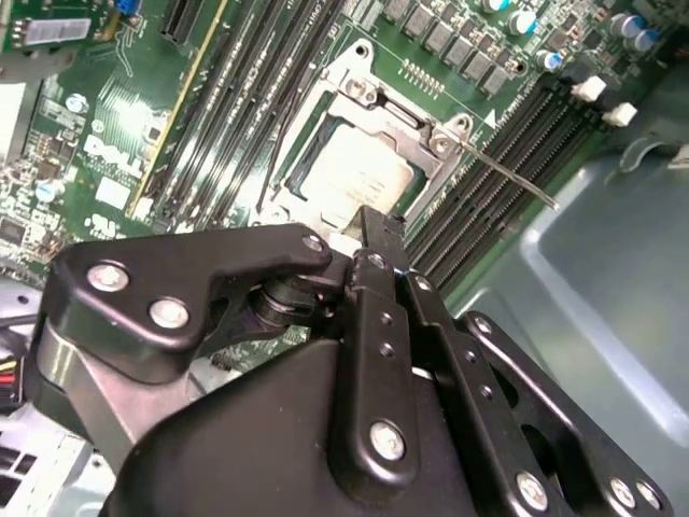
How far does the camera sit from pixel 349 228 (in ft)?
0.533

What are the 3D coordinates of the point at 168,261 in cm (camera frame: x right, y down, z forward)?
(-3.3, 0.1, 8.0)

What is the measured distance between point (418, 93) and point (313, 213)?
7.2cm

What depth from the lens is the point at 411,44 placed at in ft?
0.581

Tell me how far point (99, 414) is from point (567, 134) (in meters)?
0.209

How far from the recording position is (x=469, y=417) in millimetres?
78

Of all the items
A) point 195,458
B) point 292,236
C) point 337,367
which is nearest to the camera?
point 195,458

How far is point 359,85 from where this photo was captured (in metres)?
0.180

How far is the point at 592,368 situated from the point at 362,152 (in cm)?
12.7

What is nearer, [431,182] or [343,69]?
[343,69]

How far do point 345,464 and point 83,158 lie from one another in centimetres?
19.4

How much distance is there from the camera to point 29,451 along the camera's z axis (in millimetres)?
224

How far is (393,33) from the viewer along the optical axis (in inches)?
6.88

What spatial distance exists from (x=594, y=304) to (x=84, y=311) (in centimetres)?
17.8

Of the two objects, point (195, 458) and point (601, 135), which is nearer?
point (195, 458)

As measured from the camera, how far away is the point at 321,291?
115 mm

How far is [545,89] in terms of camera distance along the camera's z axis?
184 millimetres

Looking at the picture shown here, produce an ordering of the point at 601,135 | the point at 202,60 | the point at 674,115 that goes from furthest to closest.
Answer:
1. the point at 601,135
2. the point at 674,115
3. the point at 202,60

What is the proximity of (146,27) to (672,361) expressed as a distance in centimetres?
22.7

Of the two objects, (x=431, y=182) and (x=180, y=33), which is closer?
(x=180, y=33)

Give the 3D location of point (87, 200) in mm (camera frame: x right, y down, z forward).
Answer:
(-124, -27, 204)

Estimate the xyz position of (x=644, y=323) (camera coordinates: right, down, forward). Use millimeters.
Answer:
(107, 24, 150)

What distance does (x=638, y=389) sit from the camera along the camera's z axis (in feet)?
0.458
